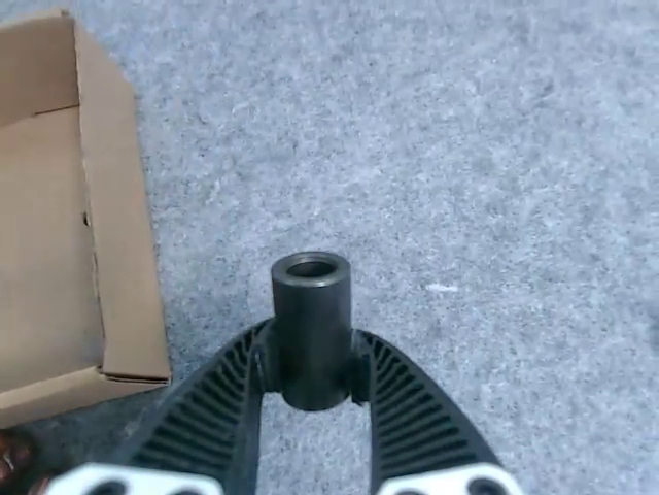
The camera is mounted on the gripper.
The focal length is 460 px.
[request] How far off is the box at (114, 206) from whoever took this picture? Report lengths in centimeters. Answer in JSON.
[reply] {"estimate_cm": 17.8}
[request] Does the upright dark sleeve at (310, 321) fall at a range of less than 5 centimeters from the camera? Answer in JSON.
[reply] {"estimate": false}
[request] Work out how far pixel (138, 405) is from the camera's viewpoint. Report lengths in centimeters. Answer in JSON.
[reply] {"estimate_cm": 18.9}
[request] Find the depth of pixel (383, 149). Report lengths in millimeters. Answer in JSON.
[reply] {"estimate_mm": 214}
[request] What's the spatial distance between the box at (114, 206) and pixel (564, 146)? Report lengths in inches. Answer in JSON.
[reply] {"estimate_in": 7.5}
